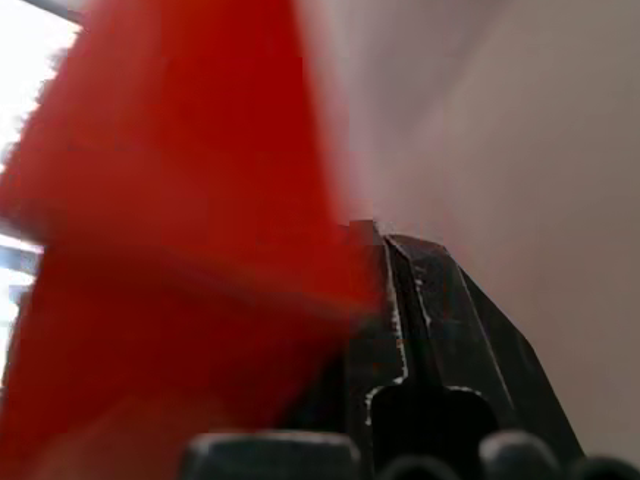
[request] Length of the straight line joining the surface at column 273, row 231 and the surface at column 12, row 173? Answer in a sentence.
[reply] The estimated distance from the surface at column 12, row 173 to the surface at column 273, row 231 is 3.0 cm.
[request] What's the camera's distance to the surface at column 273, row 231? Answer in a sentence.
[reply] In camera coordinates, the surface at column 273, row 231 has a depth of 7.4 cm.
[request] Give me the range from the camera to the surface at column 12, row 173. Answer in a sentence.
[reply] By my estimate, the surface at column 12, row 173 is 6.4 cm from the camera.
[request] Camera-to-surface at column 267, row 276 range? Answer in a sentence.
[reply] Relative to the camera, the surface at column 267, row 276 sits at a depth of 7.2 cm.
